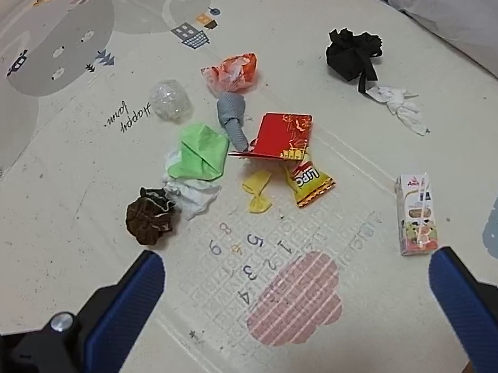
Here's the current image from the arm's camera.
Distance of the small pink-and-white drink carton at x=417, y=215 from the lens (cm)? 45.6 centimetres
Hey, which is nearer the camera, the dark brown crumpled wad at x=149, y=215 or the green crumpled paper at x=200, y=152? the dark brown crumpled wad
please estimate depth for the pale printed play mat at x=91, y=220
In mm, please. 490 millimetres
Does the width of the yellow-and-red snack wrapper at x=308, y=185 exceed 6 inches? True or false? false
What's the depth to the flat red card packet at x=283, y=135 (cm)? 53.7 centimetres
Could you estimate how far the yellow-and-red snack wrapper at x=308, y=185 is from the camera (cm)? 49.7 centimetres
